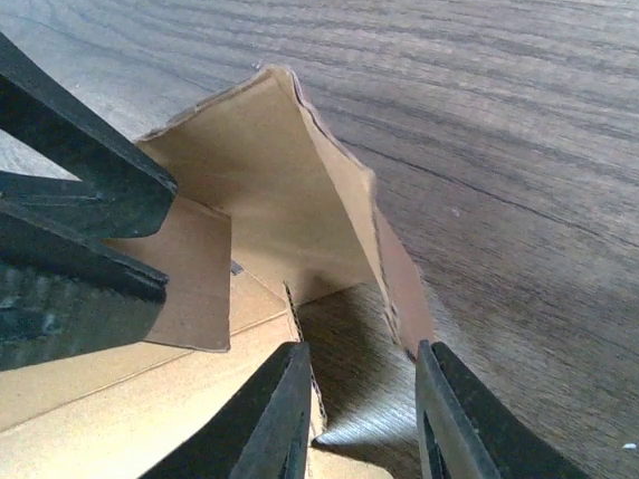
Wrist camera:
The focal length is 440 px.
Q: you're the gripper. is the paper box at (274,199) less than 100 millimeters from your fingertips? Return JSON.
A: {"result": true}
